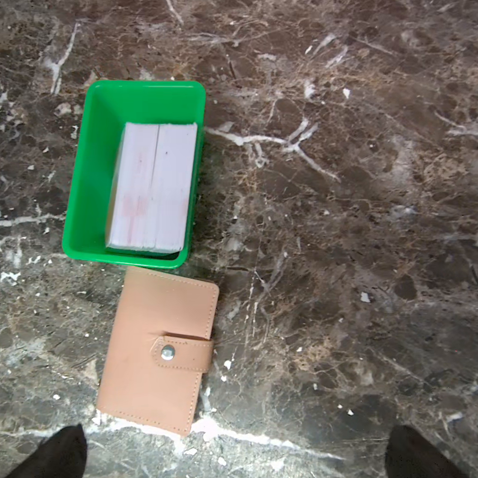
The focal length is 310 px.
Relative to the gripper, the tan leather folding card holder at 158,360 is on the left.
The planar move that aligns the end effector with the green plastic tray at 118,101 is 9.3 cm to the left and 8.6 cm up.
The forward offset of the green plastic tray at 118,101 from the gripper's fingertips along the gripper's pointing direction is 21.0 cm.
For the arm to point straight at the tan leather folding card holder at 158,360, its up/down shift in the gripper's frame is 7.2 cm down.
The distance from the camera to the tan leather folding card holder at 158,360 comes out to 22.6 cm.
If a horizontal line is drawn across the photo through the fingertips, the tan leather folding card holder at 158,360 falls above it.
